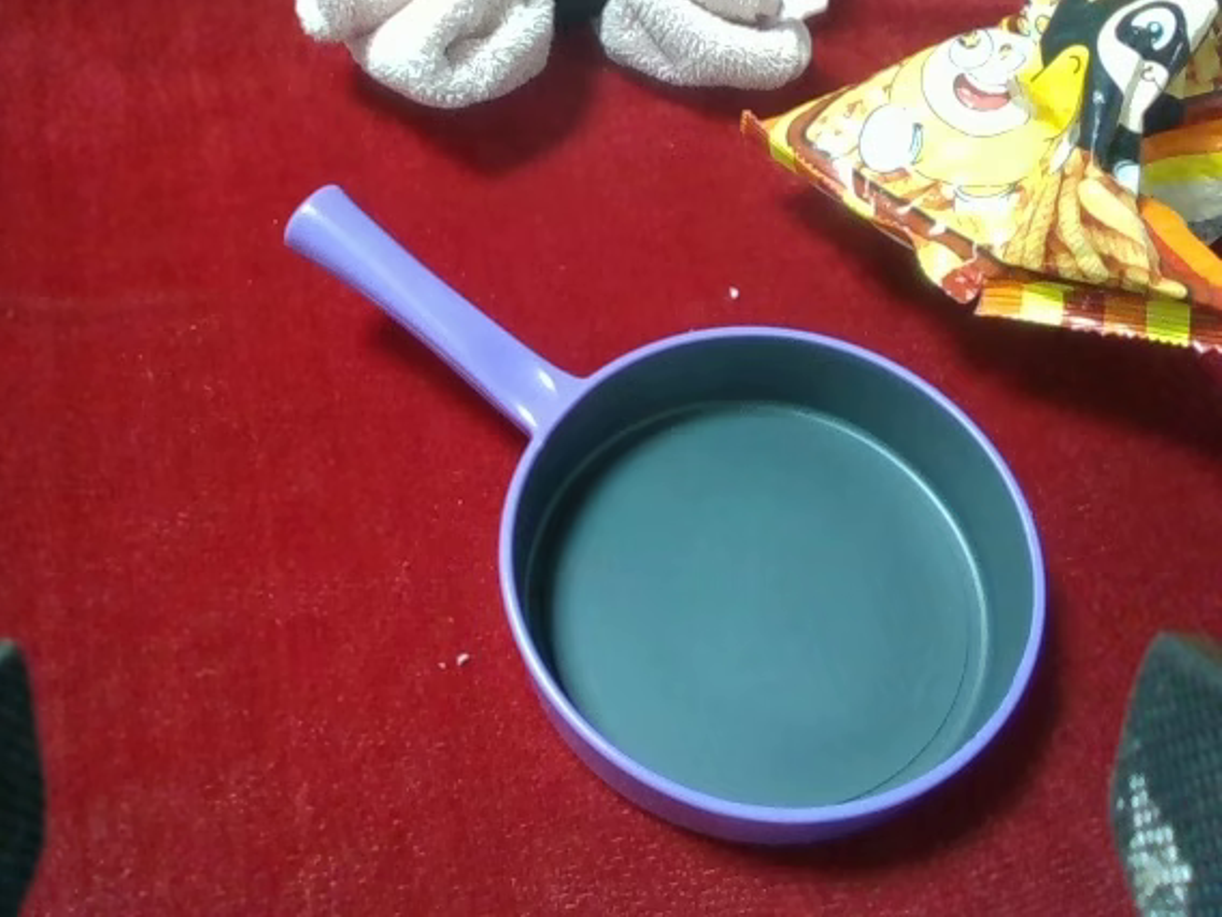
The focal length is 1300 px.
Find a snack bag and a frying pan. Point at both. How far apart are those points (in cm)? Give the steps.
Snack bag: pixel (1038, 151), depth ≈ 39.3 cm
Frying pan: pixel (775, 573), depth ≈ 38.7 cm
Difference across the image ≈ 14.8 cm
Depth difference = 39.3 - 38.7 = 0.6 cm
Distance = sqrt(difference across the image^2 + depth difference^2) = sqrt(14.8^2 + 0.6^2) = 14.8 cm
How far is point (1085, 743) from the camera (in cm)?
36.4
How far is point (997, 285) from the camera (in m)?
0.391
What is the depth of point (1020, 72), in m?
0.391
